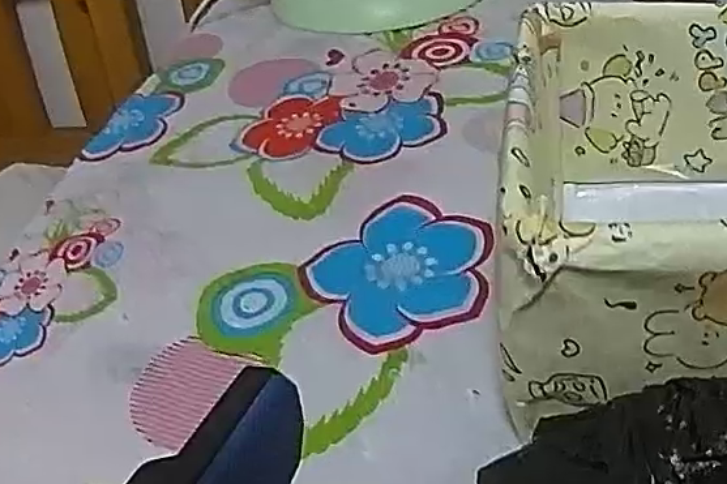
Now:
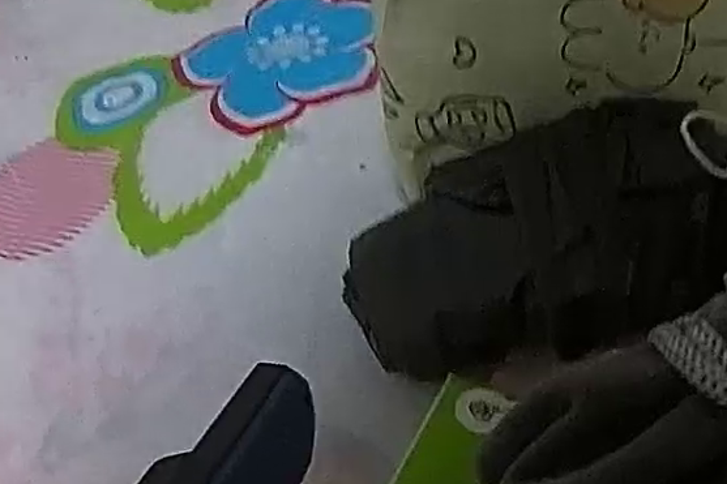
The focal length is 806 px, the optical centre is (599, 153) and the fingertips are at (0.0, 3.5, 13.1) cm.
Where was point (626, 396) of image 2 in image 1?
out of view
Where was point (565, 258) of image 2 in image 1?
out of view
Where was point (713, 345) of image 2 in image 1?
out of view
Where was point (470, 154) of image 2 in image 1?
[572, 413]
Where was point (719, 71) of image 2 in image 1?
out of view
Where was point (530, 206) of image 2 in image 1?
[619, 466]
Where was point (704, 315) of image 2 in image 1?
out of view
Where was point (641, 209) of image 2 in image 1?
[700, 468]
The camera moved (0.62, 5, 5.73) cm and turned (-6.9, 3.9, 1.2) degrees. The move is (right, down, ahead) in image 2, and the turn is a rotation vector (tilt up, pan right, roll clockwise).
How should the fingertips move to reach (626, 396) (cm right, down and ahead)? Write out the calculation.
In image 1: out of view, so can't triangulate
Depth ~ 11.1 cm
Right of the camera ~ 0.4 cm
Down from the camera ~ 3.5 cm
From the fingertips = (right, down, depth) - fingertips = (0.4, 3.5, 11.1) - (0.0, 3.5, 13.1) = (0.4, 0.0, -2.0) cm
Would closing now pinch that exact spot? yes
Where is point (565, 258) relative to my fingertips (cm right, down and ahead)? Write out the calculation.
In image 1: out of view, so can't triangulate
Depth ~ 15.6 cm
Right of the camera = (x - centre x) * depth / focal length = (565 - 599) * 15.6 / 806 = -0.7 cm
Down from the camera = (y - centre y) * depth / focal length = (258 - 153) * 15.6 / 806 = 2.0 cm
From the fingertips = (right, down, depth) - fingertips = (-0.7, 2.0, 15.6) - (0.0, 3.5, 13.1) = (-0.7, -1.5, 2.5) cm
Would closing now pinch that exact spot? no
